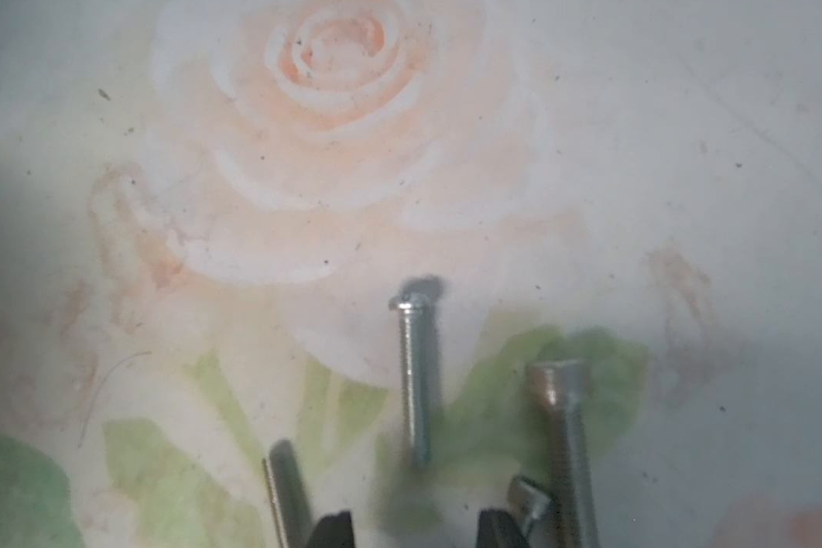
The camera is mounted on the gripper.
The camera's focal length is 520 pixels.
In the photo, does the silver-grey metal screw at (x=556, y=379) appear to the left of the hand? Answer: no
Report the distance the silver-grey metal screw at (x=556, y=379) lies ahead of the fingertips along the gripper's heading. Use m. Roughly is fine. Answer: 0.02 m
